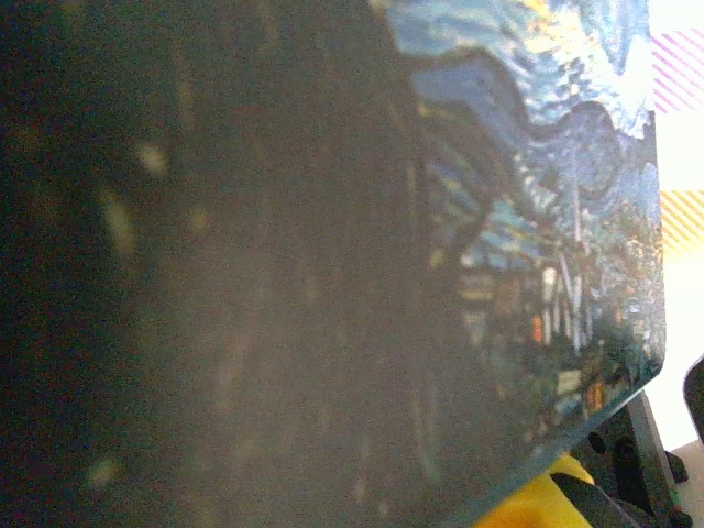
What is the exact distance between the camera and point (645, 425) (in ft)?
0.41

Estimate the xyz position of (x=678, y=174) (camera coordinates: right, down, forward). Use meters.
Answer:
(0.386, -0.106, 0.497)

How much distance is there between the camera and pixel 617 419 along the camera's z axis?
128 mm

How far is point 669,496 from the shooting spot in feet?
0.39

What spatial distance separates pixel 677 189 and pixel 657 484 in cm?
50.9

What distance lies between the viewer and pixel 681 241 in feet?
1.66

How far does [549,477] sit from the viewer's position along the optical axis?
0.06 m

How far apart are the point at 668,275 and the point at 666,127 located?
0.18m

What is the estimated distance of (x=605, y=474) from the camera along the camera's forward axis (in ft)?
0.40

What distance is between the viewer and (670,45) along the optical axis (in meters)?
0.48

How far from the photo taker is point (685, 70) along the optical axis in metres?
0.48

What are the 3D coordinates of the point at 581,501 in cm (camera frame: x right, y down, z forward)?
(3.1, 3.1, 5.6)

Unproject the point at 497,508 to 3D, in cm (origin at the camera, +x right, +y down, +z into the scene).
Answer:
(2.0, 3.3, 5.7)

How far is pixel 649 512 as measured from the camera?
11.6 cm
